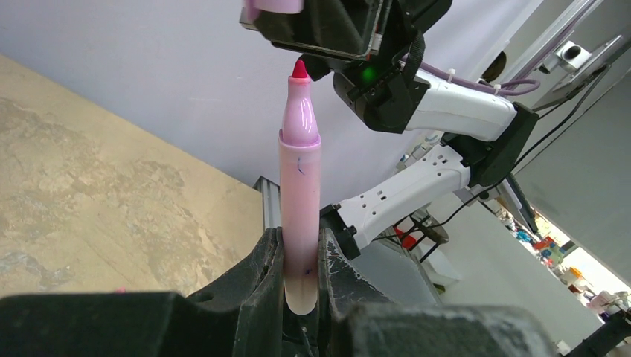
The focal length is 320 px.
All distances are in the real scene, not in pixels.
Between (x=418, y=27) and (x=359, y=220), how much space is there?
0.26 meters

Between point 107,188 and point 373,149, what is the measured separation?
53.3 centimetres

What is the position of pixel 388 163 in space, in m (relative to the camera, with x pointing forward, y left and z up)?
(0.787, -0.169, 0.044)

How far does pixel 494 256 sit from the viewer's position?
2670mm

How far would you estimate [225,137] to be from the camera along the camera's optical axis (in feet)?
2.19

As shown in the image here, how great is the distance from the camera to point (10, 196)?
337 mm

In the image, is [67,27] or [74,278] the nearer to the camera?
[74,278]

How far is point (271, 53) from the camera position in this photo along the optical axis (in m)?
0.60

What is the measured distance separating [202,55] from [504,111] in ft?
1.64

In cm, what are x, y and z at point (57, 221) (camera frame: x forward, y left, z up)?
(35.1, 29.1, -4.4)

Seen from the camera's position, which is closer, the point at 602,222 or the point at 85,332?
the point at 85,332

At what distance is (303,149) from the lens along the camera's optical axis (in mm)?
105

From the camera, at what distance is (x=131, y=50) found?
552 mm

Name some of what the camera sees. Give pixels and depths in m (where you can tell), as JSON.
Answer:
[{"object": "purple cap", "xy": [271, 4]}, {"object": "pink pen", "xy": [300, 186], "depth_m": 0.112}]

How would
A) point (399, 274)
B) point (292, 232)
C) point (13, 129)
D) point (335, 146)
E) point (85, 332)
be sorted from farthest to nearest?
point (399, 274) > point (335, 146) > point (13, 129) > point (292, 232) > point (85, 332)

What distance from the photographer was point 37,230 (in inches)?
12.96

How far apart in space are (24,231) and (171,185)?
0.708 feet

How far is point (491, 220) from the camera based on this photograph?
279.4 cm
